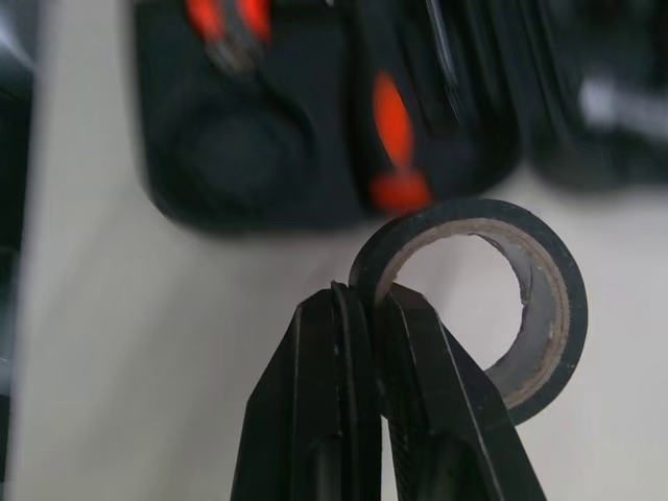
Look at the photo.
The distance separating the point at (190, 180) and the black tape roll at (526, 299) is roughly 12.6 centimetres.
Between the point at (229, 74) and the black tape roll at (526, 299), the one that comes first in depth is the black tape roll at (526, 299).
Between the point at (51, 144) and the point at (456, 16), the distance is 18.0 centimetres.
The point at (456, 16) lies at roughly 16.1 centimetres from the camera.
In this image, the depth of the point at (303, 328) is roughly 7.3 centimetres.
From the look of it, the point at (625, 171) is 15.6 centimetres from the camera.
The point at (190, 180) lies at roughly 16.0 centimetres from the camera.
The distance between the lens and the point at (51, 144) is 17.8 centimetres.
